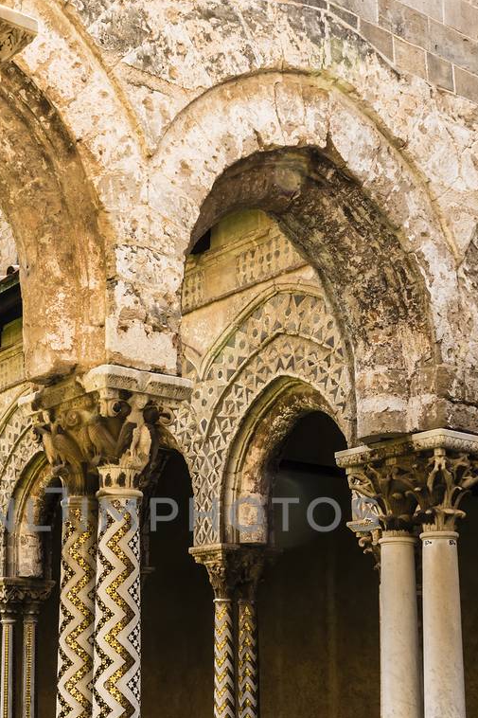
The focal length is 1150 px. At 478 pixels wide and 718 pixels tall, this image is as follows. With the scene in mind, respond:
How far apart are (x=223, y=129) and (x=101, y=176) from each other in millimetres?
725

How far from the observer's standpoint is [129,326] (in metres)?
4.50

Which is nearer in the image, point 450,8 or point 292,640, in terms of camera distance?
point 450,8

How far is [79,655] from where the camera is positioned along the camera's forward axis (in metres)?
4.49

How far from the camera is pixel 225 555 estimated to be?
9625mm

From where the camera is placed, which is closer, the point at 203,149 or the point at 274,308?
the point at 203,149

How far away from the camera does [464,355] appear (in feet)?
19.3

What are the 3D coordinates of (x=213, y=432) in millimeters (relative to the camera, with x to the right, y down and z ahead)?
(-225, 648, 10121)

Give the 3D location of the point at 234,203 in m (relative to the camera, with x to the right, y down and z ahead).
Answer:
(-0.03, -0.72, 5.53)

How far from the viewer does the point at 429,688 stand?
550cm

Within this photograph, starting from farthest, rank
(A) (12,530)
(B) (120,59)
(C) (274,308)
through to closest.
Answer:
1. (A) (12,530)
2. (C) (274,308)
3. (B) (120,59)

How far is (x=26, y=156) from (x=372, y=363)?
223 cm

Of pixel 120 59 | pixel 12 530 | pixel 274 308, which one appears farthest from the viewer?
pixel 12 530

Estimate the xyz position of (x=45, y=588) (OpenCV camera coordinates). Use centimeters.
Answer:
(-206, 244, 1197)

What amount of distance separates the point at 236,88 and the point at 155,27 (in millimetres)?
470

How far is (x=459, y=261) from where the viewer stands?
5.99 metres

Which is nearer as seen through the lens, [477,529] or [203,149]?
[203,149]

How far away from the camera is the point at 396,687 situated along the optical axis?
5.63m

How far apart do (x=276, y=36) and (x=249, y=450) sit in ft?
16.6

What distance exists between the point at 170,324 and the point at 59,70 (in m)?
1.04

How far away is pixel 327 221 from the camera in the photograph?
5.84 m

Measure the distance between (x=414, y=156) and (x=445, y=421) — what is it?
1.31 m

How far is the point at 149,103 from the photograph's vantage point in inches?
186
